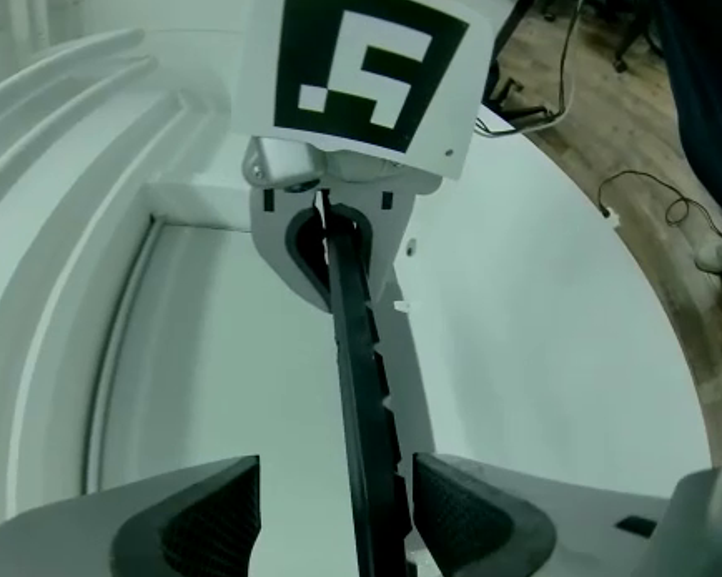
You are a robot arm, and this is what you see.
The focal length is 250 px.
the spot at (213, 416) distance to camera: 0.62 m
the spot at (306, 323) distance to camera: 0.93 m
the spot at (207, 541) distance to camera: 0.05 m
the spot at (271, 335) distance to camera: 0.85 m
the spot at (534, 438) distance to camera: 0.37 m
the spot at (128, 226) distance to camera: 0.78 m
